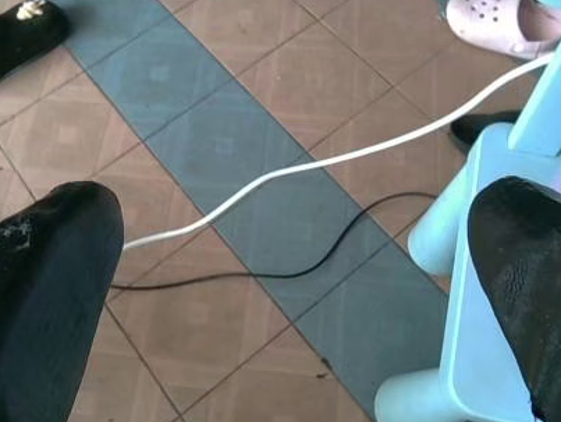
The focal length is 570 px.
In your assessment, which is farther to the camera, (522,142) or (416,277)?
(416,277)

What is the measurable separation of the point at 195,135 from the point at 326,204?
0.815 ft

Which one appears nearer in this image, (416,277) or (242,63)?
(416,277)

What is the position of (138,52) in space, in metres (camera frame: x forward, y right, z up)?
(1.006, -0.258, 0.288)

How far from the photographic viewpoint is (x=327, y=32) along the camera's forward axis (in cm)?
99.8

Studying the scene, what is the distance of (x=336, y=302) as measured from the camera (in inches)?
32.56

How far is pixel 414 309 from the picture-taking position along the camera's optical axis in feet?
2.686

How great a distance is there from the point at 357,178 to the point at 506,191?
31.56 inches

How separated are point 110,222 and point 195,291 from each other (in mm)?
757

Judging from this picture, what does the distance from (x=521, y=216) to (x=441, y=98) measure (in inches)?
35.60

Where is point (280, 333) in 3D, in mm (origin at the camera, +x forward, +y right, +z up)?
(814, -1, -173)

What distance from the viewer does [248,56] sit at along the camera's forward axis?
989 mm

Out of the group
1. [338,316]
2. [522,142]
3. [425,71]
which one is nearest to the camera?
[522,142]

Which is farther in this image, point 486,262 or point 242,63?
point 242,63

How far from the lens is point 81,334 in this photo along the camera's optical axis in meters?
0.084

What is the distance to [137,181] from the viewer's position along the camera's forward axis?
91.4 cm

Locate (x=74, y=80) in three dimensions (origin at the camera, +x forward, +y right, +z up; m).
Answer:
(0.993, -0.370, 0.235)

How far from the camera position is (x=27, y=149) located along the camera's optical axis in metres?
0.948

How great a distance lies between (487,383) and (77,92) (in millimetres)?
815

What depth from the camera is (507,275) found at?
89mm

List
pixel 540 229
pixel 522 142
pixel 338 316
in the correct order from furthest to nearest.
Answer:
pixel 338 316
pixel 522 142
pixel 540 229

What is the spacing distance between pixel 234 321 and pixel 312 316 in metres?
0.112

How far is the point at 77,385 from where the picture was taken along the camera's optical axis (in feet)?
0.277
